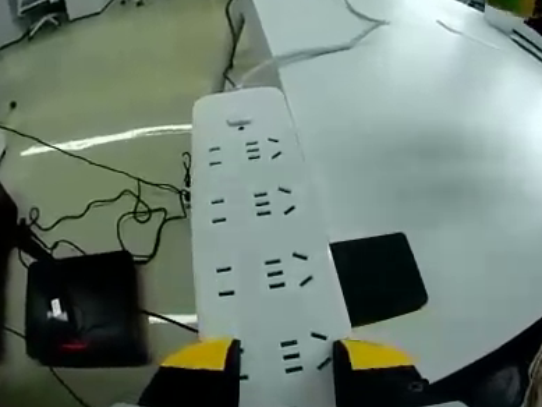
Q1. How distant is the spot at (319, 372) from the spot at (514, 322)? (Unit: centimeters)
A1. 15.5

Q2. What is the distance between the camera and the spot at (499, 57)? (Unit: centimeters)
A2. 48.7

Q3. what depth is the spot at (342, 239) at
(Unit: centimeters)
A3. 17.2

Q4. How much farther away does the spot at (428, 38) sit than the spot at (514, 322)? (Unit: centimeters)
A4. 28.0

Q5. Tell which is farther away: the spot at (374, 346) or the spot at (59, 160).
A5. spot at (59, 160)

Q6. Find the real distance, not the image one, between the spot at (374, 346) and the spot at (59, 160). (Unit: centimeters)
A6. 150.1

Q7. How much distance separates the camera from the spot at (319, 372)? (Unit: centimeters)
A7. 11.6

